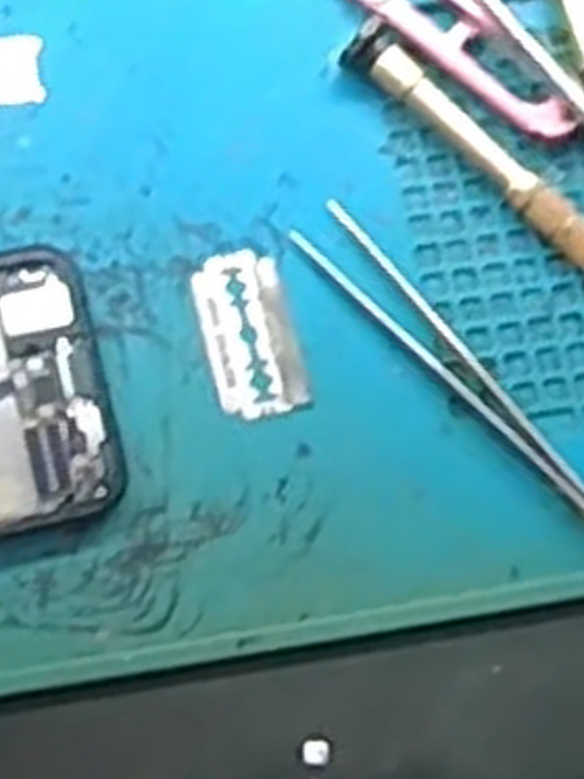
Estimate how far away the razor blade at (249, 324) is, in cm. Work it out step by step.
Endpoints: (223, 252), (268, 417)
Actual span ≈ 4.3 cm
Apparent span = √((268 − 223)² + (417 − 252)²) = 171 px
Focal length ≈ 1470 px
Distance = focal length × actual span ÷ apparent span = 1470 × 4.3 ÷ 171 = 37.0 cm
